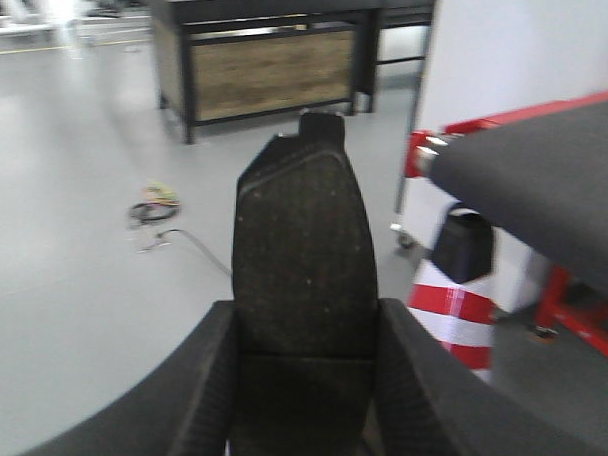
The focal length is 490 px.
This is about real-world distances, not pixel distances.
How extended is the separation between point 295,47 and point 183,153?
0.914m

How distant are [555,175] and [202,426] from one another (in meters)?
0.849

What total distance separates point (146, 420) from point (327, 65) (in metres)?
3.201

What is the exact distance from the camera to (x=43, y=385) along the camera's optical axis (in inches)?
56.51

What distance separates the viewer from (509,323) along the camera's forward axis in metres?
1.620

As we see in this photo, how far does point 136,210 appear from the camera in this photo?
2.219 metres

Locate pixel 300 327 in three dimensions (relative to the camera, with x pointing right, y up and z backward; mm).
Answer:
(-1, -23, -116)

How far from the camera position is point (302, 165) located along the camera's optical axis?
4.47 inches

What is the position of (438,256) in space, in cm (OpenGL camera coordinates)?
(27.6, -5.9, -102.0)

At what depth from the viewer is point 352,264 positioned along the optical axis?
113 mm

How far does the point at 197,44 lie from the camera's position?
264.3 cm

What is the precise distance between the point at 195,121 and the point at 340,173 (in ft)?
9.507

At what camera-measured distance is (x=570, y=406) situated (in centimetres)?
135.1

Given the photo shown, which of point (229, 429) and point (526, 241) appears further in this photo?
point (526, 241)

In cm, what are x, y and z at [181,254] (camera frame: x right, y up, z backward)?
(-48.2, -10.4, -195.5)

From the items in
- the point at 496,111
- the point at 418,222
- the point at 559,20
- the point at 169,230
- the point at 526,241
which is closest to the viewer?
the point at 526,241

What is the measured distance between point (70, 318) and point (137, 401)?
69.85 inches

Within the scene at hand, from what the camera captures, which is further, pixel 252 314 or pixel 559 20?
pixel 559 20

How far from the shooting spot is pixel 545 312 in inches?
60.00

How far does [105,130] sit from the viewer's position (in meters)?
3.127

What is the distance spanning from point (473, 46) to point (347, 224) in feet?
4.814

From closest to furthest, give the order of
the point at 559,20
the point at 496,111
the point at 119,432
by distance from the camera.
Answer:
the point at 119,432 → the point at 559,20 → the point at 496,111
